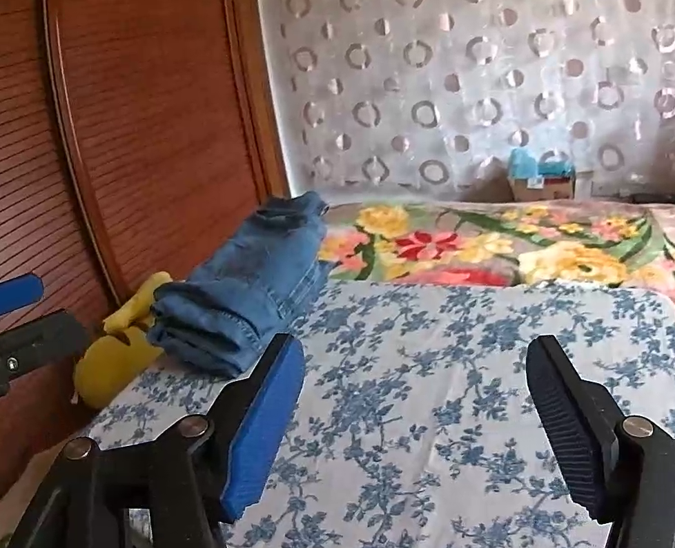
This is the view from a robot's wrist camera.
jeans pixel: column 252, row 297
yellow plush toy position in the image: column 119, row 358
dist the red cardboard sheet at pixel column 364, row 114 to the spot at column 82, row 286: not in frame
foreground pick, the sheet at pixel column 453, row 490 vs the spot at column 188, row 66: the sheet at pixel column 453, row 490
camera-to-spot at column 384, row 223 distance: 148.3 cm
